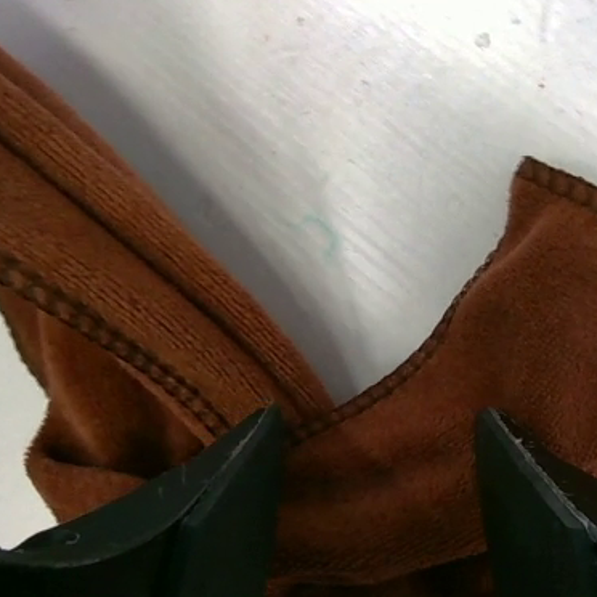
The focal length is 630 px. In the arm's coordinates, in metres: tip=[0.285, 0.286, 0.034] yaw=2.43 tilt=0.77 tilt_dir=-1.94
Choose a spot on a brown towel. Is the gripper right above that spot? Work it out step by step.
Brown towel: pixel (592, 313)
Where the gripper would land: (392, 411)
Error right in the picture ~ 0.047 m
Error up in the picture ~ 0.026 m
Picture right, in the arm's axes = (cos(yaw), sin(yaw)) = (cos(2.43), sin(2.43)) = (-0.757, 0.653)
Picture up, in the arm's axes = (-sin(yaw), cos(yaw)) = (-0.653, -0.757)
Move = error right * picture right + error up * picture up = 0.047 * (-0.757, 0.653) + 0.026 * (-0.653, -0.757) = (-0.053, 0.011) m
New position = tip + move = (0.285, 0.286) + (-0.053, 0.011) = (0.232, 0.297) m
Length of the move = sqrt((-0.053)**2 + 0.011**2) = 0.054 m
Lined up (within 0.02 m)? 0.054 >= 0.02, so no
